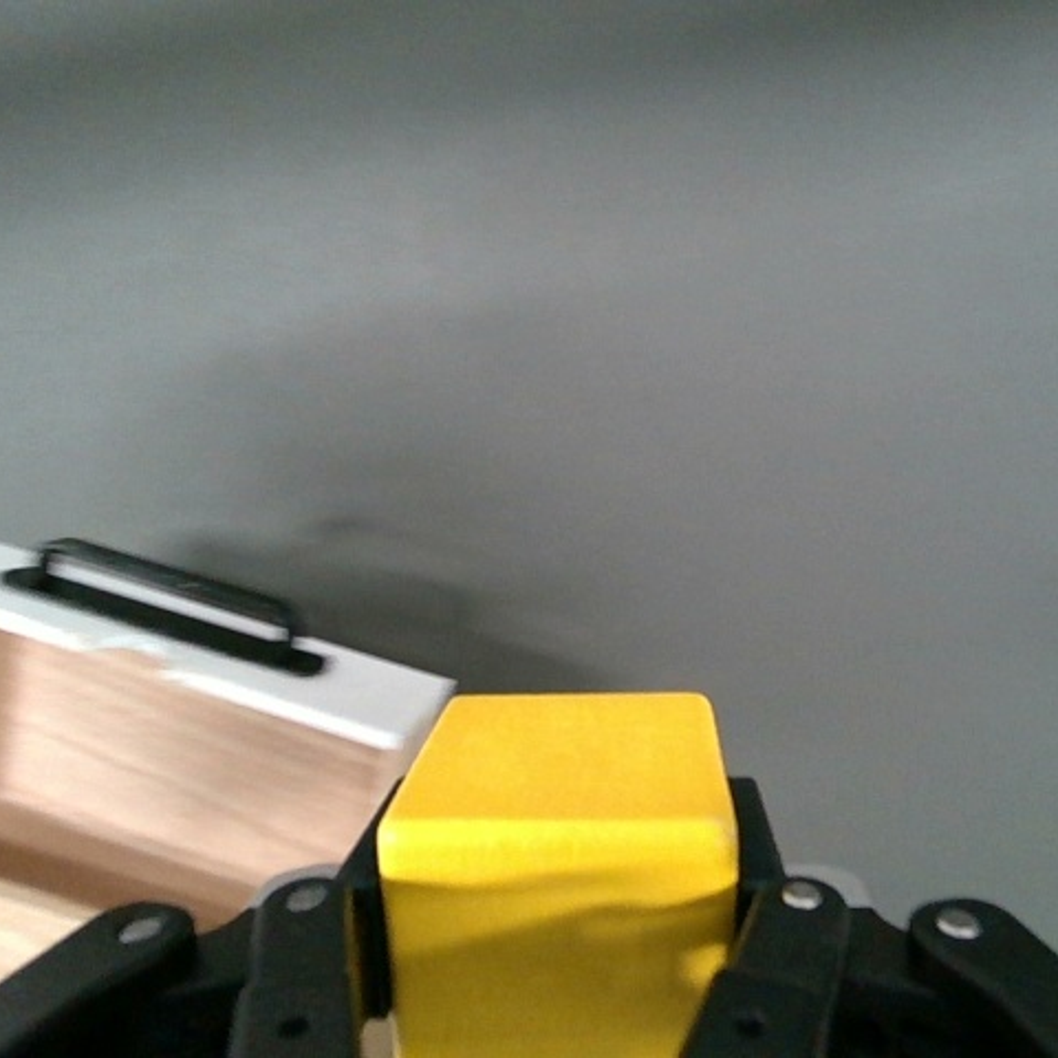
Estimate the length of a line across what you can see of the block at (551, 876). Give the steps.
True size ~ 4.7 cm
Opposite edges: (382, 876), (735, 876)
Apparent size = 735 - 382 = 353 px
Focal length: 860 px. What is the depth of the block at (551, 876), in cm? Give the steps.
Distance = focal length * true size / apparent size = 860 * 4.7 / 353 = 11.5 cm
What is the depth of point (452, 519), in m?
0.595
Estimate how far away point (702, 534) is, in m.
0.572
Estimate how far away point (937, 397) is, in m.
0.527
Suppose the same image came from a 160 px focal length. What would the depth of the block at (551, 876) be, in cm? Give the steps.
Distance = focal length * true size / apparent size = 160 * 4.7 / 353 = 2.1 cm
